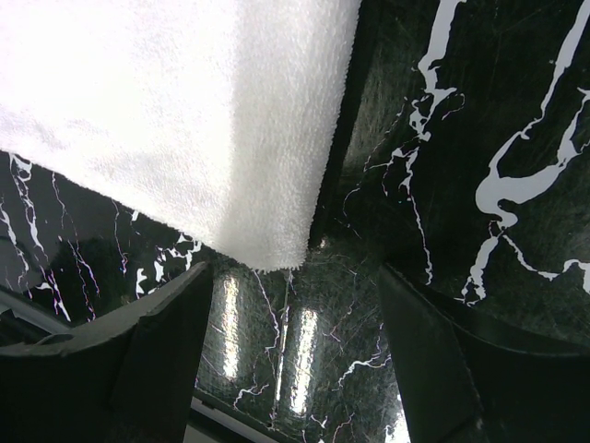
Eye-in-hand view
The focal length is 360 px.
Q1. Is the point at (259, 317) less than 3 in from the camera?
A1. No

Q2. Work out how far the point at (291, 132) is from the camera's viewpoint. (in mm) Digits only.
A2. 130

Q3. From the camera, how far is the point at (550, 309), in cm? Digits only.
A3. 12.8

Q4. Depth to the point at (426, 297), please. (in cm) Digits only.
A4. 10.4

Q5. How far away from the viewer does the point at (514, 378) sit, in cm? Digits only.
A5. 5.7

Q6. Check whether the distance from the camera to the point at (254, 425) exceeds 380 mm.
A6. No

